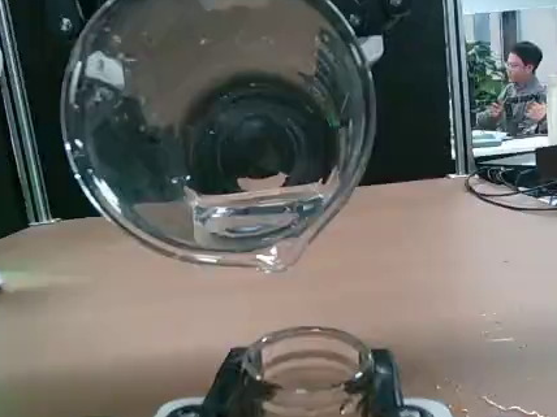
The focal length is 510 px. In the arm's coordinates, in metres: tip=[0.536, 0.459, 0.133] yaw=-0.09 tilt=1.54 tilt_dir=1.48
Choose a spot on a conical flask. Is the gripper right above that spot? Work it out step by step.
Conical flask: at (311, 368)
Going straight down, the gripper lands at: (313, 374)
Offset right in the image ≈ 0.000 m
Offset up in the image ≈ 0.000 m
Image right, in the arm's axes = (cos(yaw), sin(yaw)) = (cos(-0.09), sin(-0.09)) = (0.996, -0.090)
Image up, in the arm's axes = (-sin(yaw), cos(yaw)) = (0.090, 0.996)
Move = offset right × image right + offset up × image up = 0.000 × (0.996, -0.090) + 0.000 × (0.090, 0.996) = (0.000, 0.000) m
Goal = tip + move = (0.536, 0.459) + (0.000, 0.000) = (0.536, 0.459) m
Distance to move = √(0.000² + 0.000²) = 0.000 m
Lined up (within 0.02 m)? 0.000 < 0.02, so yes
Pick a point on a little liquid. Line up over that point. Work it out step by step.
Little liquid: at (257, 216)
Going straight down, the gripper lands at: (313, 374)
Offset right in the image ≈ -0.022 m
Offset up in the image ≈ 0.053 m
Image right, in the arm's axes = (cos(yaw), sin(yaw)) = (cos(-0.09), sin(-0.09)) = (0.996, -0.090)
Image up, in the arm's axes = (-sin(yaw), cos(yaw)) = (0.090, 0.996)
Move = offset right × image right + offset up × image up = -0.022 × (0.996, -0.090) + 0.053 × (0.090, 0.996) = (-0.017, 0.055) m
Goal = tip + move = (0.536, 0.459) + (-0.017, 0.055) = (0.519, 0.514) m
Distance to move = √((-0.017)² + 0.055²) = 0.058 m
Lined up to begin with (within 0.02 m)? 0.058 ≥ 0.02, so no
